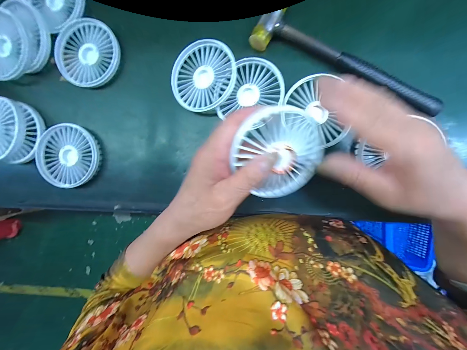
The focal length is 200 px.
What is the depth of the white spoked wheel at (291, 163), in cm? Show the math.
Edges: (229, 151), (323, 151)
True size: about 9.0 cm
Size in the image = 323 - 229 = 94 px
Distance = focal length * true size / size in the image = 200 * 9.0 / 94 = 19.1 cm
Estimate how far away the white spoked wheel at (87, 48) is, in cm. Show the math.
Edges: (87, 17), (87, 88)
True size: about 10.0 cm
Size in the image = 88 - 17 = 71 px
Distance = focal length * true size / size in the image = 200 * 10.0 / 71 = 28.2 cm
